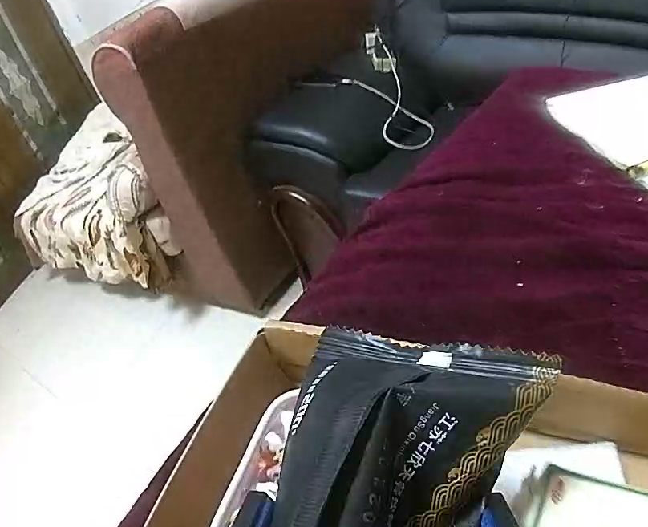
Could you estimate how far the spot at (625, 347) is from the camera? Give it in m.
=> 0.211 m
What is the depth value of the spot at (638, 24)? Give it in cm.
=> 94.8 cm
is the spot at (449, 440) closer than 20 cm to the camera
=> Yes
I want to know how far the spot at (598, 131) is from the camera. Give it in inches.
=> 14.1 in
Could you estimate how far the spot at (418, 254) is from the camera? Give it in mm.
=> 301 mm
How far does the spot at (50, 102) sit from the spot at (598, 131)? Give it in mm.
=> 3123 mm
